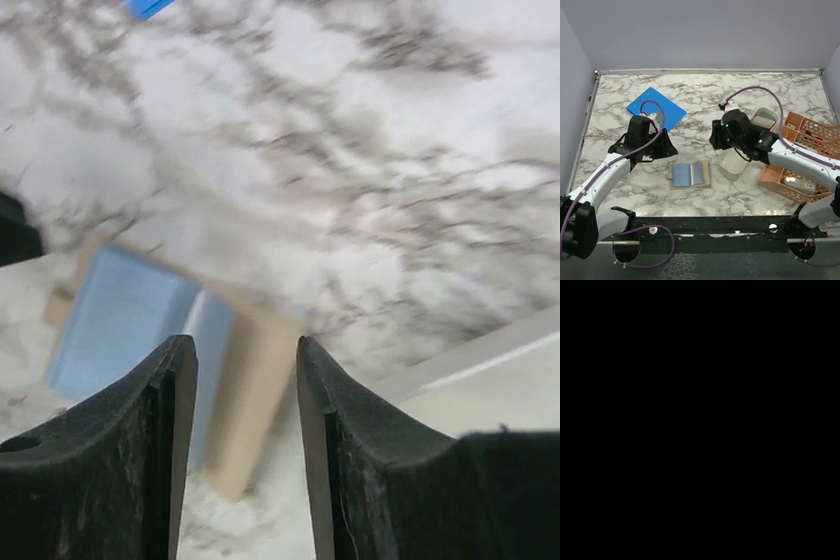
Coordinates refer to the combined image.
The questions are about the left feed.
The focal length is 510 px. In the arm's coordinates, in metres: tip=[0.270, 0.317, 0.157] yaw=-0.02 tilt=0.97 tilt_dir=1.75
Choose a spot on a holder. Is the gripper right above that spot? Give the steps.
Holder: at (254, 374)
Spot straight below the gripper: (323, 332)
Error right in the image: about -0.034 m
Error up in the image: about -0.022 m
Image right, in the arm's axes = (cos(yaw), sin(yaw)) = (cos(-0.02), sin(-0.02)) = (1.000, -0.020)
Image up, in the arm's axes = (-sin(yaw), cos(yaw)) = (0.020, 1.000)
Move = error right * image right + error up * image up = -0.034 * (1.000, -0.020) + (-0.022) * (0.020, 1.000) = (-0.034, -0.021) m
Target = tip + move = (0.270, 0.317) + (-0.034, -0.021) = (0.236, 0.296) m
Length of the move = sqrt((-0.034)^2 + (-0.021)^2) = 0.040 m
Lined up (within 0.02 m)? 0.040 >= 0.02, so no
